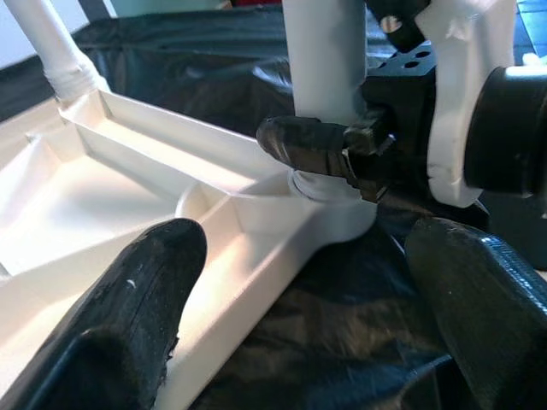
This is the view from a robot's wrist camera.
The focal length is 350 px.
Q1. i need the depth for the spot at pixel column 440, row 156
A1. 11.8 centimetres

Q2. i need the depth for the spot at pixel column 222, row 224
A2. 19.2 centimetres

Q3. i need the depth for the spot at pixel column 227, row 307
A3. 14.1 centimetres

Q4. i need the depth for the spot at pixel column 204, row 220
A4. 18.2 centimetres

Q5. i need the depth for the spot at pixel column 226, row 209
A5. 19.2 centimetres

